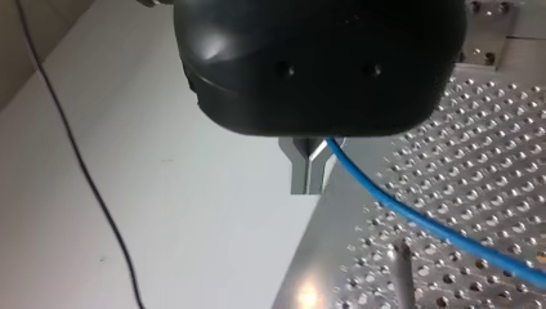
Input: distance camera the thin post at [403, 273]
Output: 0.203 m
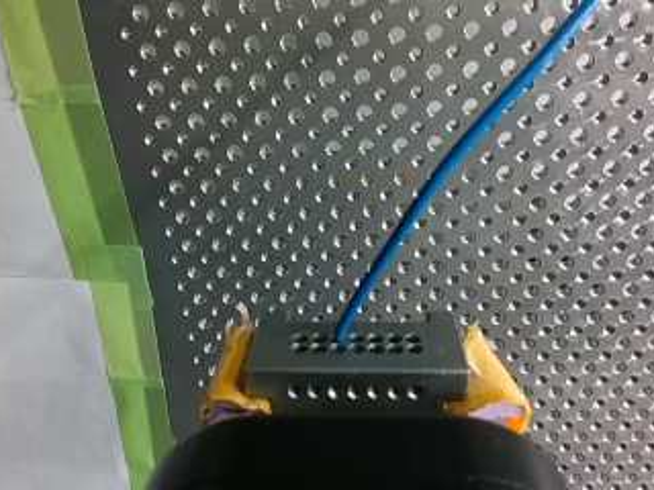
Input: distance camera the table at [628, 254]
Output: 0.373 m
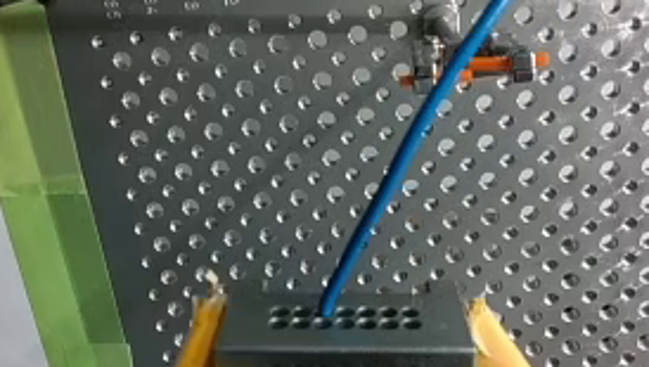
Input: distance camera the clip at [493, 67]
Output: 0.198 m
